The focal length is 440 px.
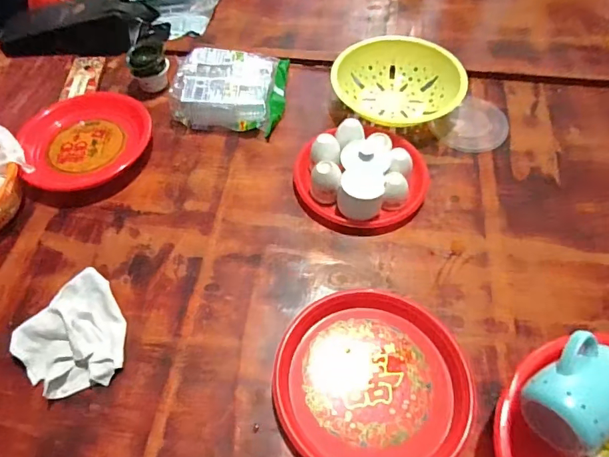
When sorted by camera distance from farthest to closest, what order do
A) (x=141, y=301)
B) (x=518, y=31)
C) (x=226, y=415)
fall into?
(x=518, y=31) > (x=141, y=301) > (x=226, y=415)

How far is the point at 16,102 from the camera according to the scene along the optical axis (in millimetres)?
921

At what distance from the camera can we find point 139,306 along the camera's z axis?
0.665 m

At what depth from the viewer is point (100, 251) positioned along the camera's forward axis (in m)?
0.721

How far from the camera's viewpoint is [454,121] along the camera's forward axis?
882 mm

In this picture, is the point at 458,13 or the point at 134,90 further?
the point at 458,13

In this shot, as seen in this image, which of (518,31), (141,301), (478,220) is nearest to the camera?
(141,301)

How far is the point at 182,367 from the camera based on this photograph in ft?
2.038

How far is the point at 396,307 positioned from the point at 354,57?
0.560 m

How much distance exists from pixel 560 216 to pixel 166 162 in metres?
0.696

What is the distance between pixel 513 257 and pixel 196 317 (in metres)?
0.502

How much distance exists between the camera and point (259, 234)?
0.740 meters

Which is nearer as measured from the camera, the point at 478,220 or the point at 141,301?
the point at 141,301

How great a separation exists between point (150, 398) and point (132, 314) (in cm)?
13.0

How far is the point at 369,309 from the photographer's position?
0.667 meters

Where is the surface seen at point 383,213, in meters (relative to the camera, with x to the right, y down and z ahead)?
(0.130, -0.025, 0.748)

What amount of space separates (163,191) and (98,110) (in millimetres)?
228

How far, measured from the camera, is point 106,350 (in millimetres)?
607

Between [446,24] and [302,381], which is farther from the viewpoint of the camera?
[446,24]

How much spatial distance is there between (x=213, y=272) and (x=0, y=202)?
0.384 meters

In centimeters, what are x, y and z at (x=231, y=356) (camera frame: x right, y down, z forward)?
(-10.6, 18.4, 63.2)

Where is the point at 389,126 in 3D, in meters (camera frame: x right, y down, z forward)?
(0.164, -0.200, 0.888)

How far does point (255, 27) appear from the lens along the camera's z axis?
102.4 cm
